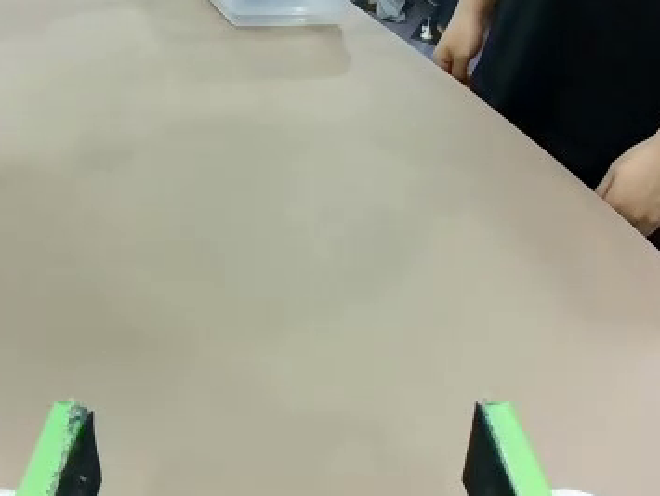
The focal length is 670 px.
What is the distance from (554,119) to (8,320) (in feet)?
2.230

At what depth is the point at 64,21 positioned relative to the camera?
0.837 m

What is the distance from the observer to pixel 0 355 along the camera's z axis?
395 millimetres

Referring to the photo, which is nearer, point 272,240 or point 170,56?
point 272,240

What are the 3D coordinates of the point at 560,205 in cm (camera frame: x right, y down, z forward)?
(22.4, -4.1, 62.7)

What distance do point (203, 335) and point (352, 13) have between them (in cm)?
68.0

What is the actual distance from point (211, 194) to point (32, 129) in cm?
21.1

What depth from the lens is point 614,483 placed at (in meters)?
0.387

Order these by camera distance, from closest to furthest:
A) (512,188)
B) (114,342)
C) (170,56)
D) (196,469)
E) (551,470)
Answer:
(196,469) → (551,470) → (114,342) → (512,188) → (170,56)

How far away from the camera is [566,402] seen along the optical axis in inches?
17.16

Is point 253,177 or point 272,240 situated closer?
point 272,240

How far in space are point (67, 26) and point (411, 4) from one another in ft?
10.731

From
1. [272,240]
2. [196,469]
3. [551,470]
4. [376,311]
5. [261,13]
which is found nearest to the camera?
[196,469]

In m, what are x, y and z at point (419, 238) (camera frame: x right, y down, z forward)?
(0.074, -0.008, 0.553)

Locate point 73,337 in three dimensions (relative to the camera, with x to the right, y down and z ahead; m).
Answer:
(-0.168, 0.059, 0.419)

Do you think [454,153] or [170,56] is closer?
[454,153]

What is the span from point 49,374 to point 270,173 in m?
0.282

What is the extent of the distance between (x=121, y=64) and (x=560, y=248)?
0.525 meters

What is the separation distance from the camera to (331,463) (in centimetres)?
37.6

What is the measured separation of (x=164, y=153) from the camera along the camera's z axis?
606 millimetres

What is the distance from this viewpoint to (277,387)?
415 mm

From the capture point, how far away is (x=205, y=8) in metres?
0.918

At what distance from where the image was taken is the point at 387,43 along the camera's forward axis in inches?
35.06
